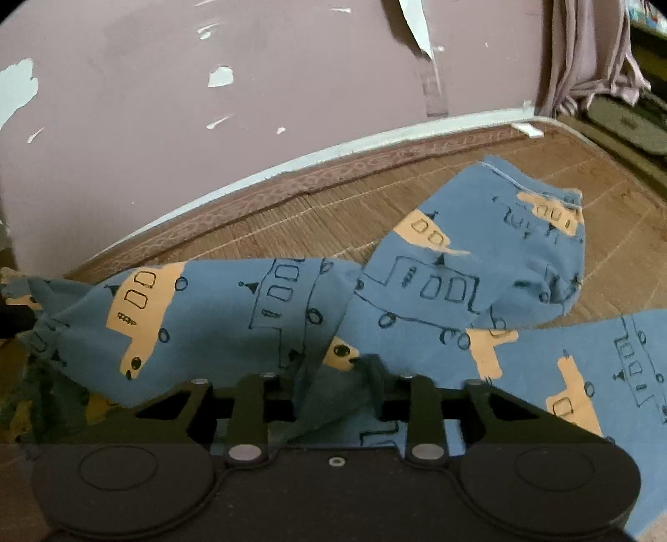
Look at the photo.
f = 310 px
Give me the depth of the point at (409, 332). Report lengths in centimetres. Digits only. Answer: 18.0
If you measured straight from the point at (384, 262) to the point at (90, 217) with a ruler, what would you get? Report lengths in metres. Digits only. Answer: 0.344
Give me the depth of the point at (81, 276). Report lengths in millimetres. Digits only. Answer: 266
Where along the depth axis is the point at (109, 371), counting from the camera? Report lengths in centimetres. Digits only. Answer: 16.6
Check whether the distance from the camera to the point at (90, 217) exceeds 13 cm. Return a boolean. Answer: true
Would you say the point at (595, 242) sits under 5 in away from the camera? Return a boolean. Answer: false
